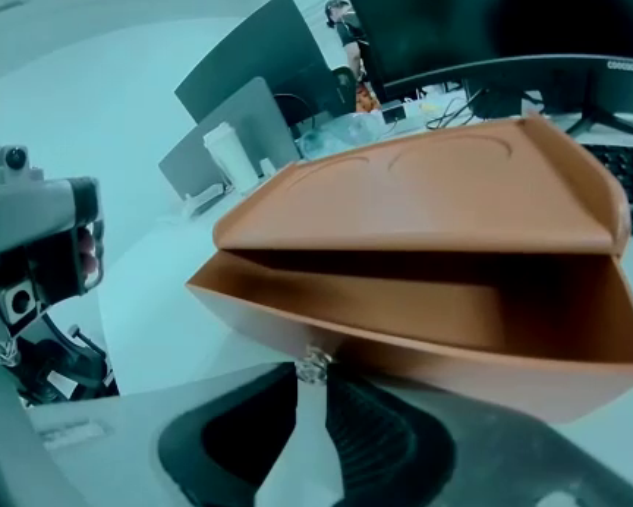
Operator: Could you estimate how far the box lid @ [430, 194] is from the camera, in millimeters?
Robot: 106 mm, roughly.
Operator: Camera distance of the spot at [336, 115], in millimeters?
Robot: Roughly 631 mm.
Operator: In this picture, how far from the camera is the spot at [471, 166], in millimeters?
Robot: The camera is 109 mm from the spot at [471, 166].
Operator: If I'm looking through this camera, how far away is the spot at [170, 331], in millimeters?
Robot: Depth: 242 mm.
Operator: What's nearer the camera in this picture, the spot at [191, 166] or the spot at [394, 101]?
Robot: It looks like the spot at [394, 101] is nearer.
Operator: Depth of the spot at [324, 63] from the viewer, in millimeters?
Robot: Estimated at 512 mm.
Operator: What's the distance between the box lid @ [430, 194] and the spot at [471, 166], in millimeters?
Robot: Just about 36 mm.
